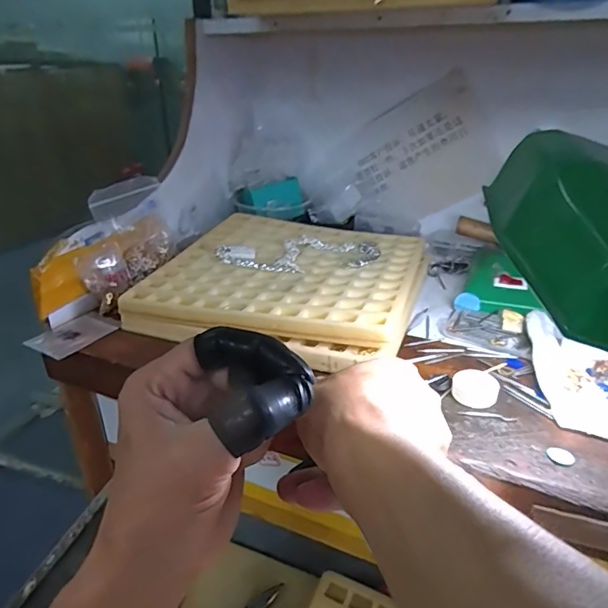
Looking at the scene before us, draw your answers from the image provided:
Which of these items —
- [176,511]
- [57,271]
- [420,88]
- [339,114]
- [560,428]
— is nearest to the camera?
[176,511]

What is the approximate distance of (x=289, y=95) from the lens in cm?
67.7

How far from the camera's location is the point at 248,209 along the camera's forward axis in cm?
66.0

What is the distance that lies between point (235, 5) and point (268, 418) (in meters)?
0.451

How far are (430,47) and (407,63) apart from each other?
0.114 feet

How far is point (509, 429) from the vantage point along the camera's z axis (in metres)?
0.324

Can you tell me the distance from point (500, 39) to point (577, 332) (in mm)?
475

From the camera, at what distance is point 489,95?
56.8 centimetres

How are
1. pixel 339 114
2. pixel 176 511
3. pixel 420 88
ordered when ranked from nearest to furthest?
pixel 176 511, pixel 420 88, pixel 339 114

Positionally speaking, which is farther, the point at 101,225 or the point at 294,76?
the point at 294,76

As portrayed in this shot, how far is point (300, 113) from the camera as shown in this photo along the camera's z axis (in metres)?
0.690

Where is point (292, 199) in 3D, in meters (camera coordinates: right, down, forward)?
(-0.016, -0.155, 0.695)

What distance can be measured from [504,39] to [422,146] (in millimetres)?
149

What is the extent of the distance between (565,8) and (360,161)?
0.306 meters

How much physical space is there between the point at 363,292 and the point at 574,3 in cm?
32.4

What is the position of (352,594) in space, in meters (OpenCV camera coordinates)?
(0.045, 0.272, 0.445)

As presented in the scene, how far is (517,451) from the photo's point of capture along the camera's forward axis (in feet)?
1.008

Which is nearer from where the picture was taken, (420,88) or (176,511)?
(176,511)

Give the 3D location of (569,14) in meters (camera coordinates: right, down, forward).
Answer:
(0.247, -0.270, 0.427)

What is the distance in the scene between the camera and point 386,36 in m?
0.615

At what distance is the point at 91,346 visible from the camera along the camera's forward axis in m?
0.433

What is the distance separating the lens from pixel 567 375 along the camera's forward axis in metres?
0.366

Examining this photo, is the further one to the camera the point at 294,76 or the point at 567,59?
the point at 294,76
